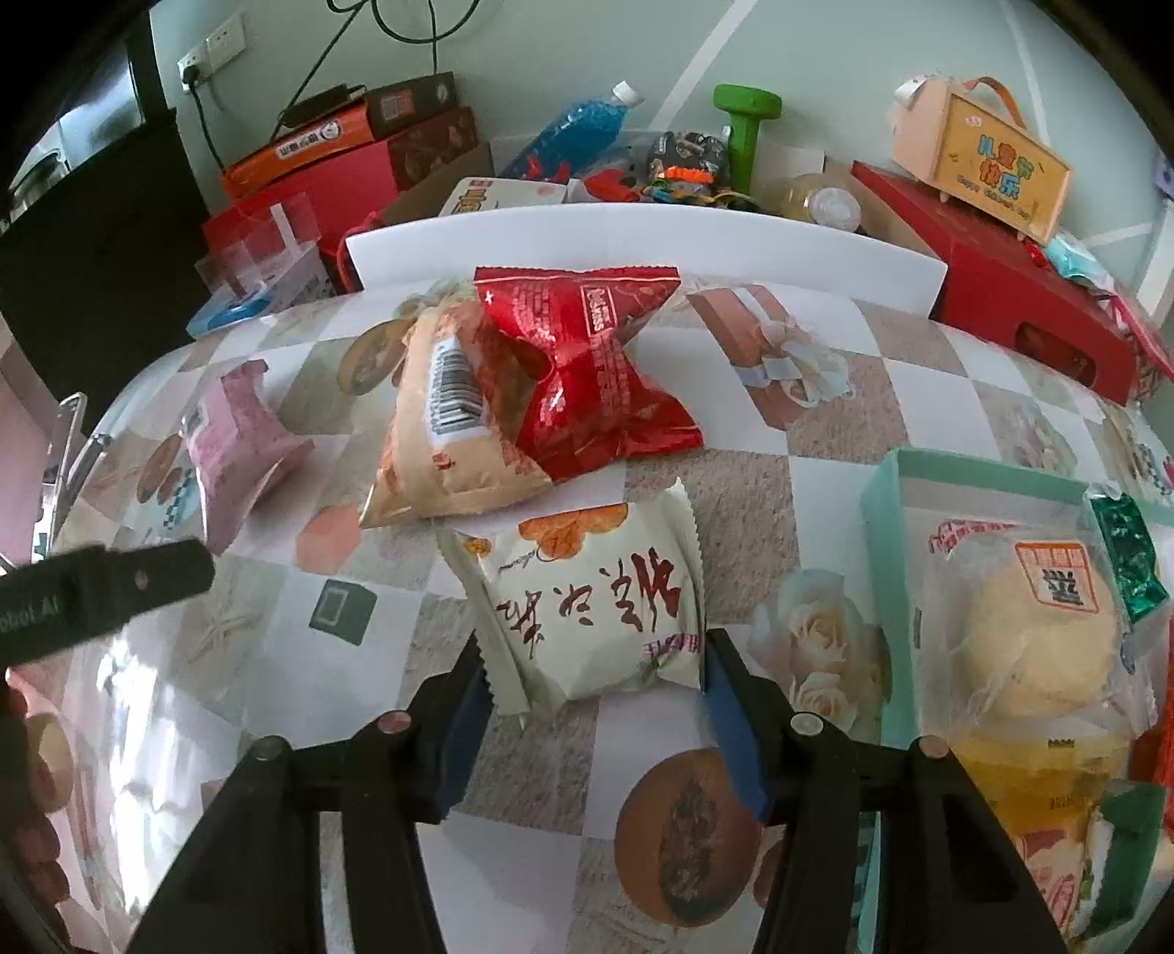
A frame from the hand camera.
If this photo were flipped upside down, would the pink packet at (227, 448) appear below the white snack packet at (587, 595)?
Answer:
yes
If the image were rotated 180 degrees in its own plane, which side of the beige packet at (447, 434) would the pink packet at (227, 448) be on, right or left?
Answer:
right
With the gripper at the image centre, which of its sides is more likely to bump the pink packet at (227, 448), right or left?
Answer:
left
